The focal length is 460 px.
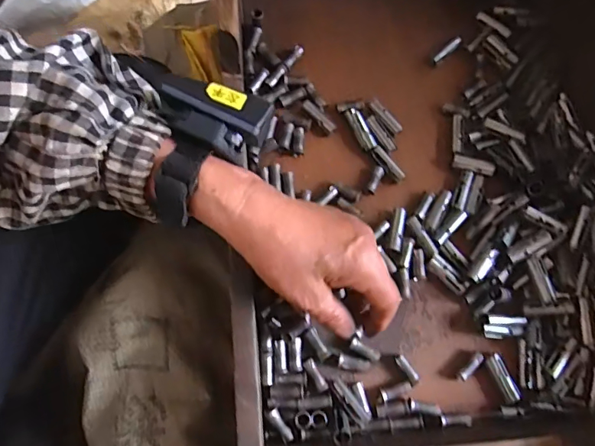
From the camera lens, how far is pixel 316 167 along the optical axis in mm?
410

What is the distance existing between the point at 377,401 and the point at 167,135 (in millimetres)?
254

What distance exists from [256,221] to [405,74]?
9.85 inches

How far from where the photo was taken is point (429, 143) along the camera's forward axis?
42.3 centimetres

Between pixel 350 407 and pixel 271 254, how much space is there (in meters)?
0.146

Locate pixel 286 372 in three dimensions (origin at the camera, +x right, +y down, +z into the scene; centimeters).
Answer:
(-0.9, 11.6, 35.7)

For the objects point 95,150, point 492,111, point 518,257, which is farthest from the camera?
point 492,111

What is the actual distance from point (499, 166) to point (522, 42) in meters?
0.135

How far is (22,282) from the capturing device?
0.377m

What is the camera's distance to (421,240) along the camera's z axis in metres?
0.388

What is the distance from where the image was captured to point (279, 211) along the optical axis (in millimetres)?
290

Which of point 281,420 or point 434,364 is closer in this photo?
point 281,420

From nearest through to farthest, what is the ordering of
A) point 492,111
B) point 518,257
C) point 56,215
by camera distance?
point 56,215
point 518,257
point 492,111

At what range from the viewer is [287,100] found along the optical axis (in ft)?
1.367

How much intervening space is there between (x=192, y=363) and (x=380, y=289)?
167 mm

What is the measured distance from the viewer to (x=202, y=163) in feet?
0.932

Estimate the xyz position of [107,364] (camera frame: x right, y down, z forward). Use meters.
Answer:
(-0.146, 0.109, 0.356)

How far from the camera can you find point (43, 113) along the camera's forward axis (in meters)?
0.273

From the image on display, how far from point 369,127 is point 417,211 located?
0.284 ft

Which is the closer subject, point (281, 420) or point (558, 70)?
point (281, 420)

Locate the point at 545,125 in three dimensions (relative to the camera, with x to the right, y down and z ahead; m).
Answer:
(0.219, -0.086, 0.407)

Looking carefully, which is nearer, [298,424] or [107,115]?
[107,115]

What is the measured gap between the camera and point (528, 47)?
440 mm
